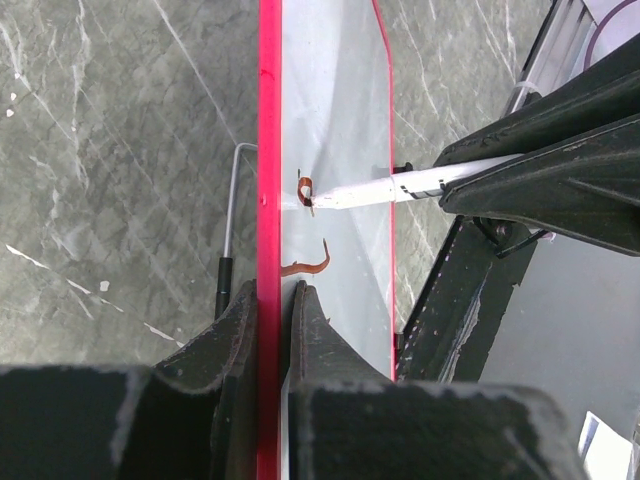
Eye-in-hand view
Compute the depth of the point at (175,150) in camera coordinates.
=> around 311 mm
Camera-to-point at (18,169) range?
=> around 257 mm
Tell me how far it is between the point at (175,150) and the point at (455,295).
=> around 319 mm
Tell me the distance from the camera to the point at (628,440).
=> around 672 mm
